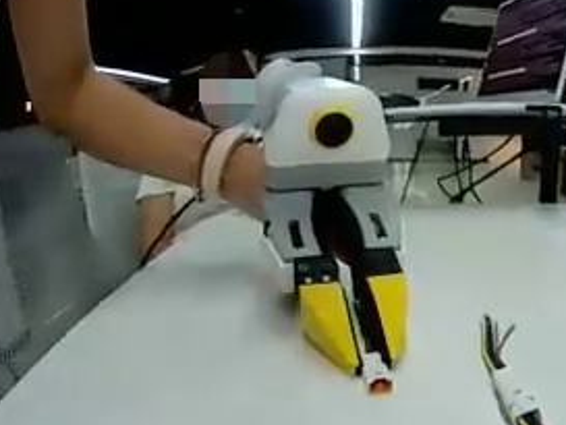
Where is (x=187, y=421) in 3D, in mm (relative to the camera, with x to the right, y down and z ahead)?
(-44, 83, 167)

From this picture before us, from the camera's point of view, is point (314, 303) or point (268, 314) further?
point (268, 314)

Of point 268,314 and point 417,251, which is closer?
point 268,314

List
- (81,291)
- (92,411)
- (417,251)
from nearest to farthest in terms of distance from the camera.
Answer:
1. (92,411)
2. (81,291)
3. (417,251)

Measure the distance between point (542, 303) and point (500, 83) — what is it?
1.970 ft

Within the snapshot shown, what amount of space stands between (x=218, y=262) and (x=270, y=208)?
0.151 meters

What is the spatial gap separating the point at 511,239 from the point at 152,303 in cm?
33.8

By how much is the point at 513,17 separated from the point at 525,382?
0.780 metres

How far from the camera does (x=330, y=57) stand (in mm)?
5874

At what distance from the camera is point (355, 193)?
10.86 inches

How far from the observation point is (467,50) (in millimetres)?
5475

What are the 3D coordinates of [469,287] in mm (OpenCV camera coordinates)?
(128, 50, 279)

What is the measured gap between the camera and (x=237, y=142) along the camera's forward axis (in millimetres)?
339

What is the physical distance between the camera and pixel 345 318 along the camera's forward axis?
0.661 ft

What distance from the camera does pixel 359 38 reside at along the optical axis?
543.1 centimetres

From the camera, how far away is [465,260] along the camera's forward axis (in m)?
0.339

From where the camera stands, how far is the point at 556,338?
189 millimetres

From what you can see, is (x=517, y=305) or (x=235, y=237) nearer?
(x=517, y=305)

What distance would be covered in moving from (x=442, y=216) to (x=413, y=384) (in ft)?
1.279

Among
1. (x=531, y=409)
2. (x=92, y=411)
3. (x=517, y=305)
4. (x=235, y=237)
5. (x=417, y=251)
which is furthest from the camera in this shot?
(x=235, y=237)

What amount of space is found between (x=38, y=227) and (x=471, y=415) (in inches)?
12.86

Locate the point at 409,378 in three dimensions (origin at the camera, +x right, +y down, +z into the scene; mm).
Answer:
(54, 73, 176)

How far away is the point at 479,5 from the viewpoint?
4.266m
